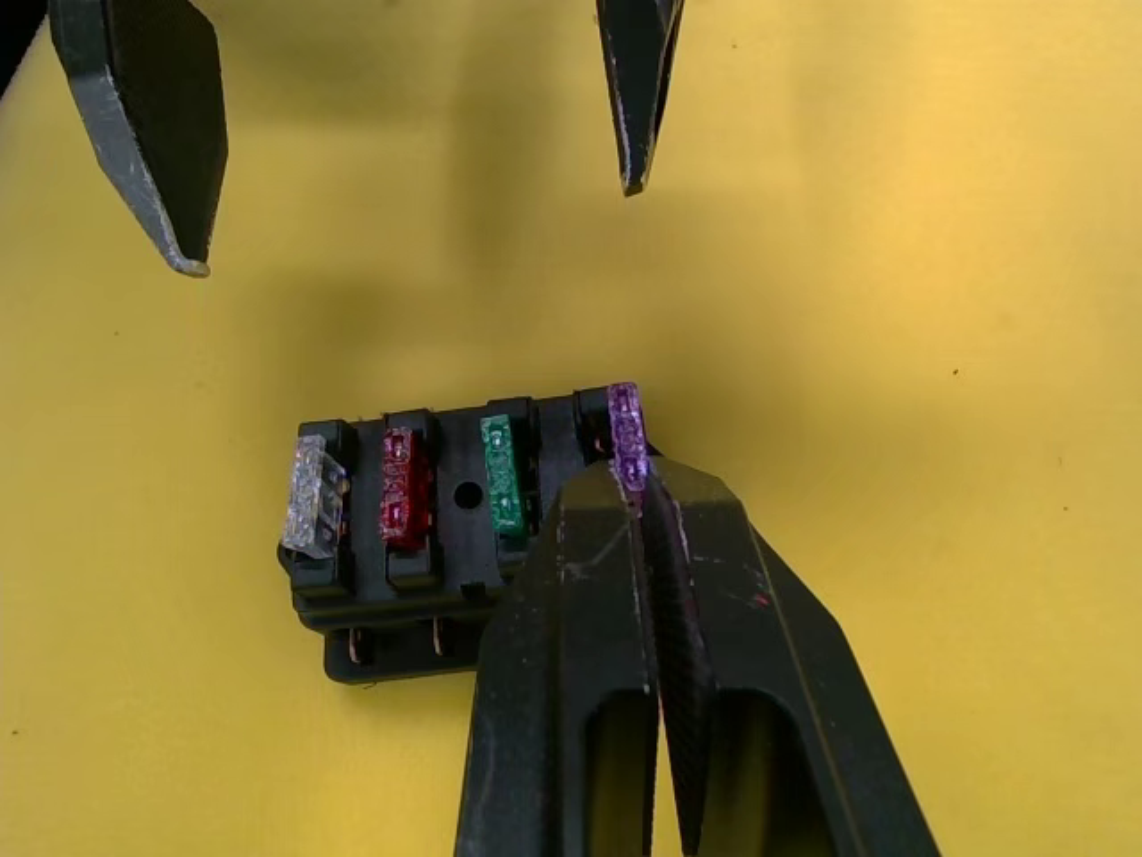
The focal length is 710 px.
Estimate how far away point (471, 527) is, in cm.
11.9
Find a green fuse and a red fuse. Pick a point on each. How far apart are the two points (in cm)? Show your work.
Green fuse: at (505, 500), depth ≈ 11.3 cm
Red fuse: at (405, 474), depth ≈ 11.4 cm
Difference in the image plane ≈ 1.7 cm
Depth difference = 11.4 - 11.3 = 0.1 cm
Total distance = sqrt(difference in the image plane^2 + depth difference^2) = sqrt(1.7^2 + 0.1^2) = 1.7 cm
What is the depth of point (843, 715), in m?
0.059
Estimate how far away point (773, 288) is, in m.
0.158
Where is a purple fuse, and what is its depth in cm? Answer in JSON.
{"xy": [632, 465], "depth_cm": 10.0}
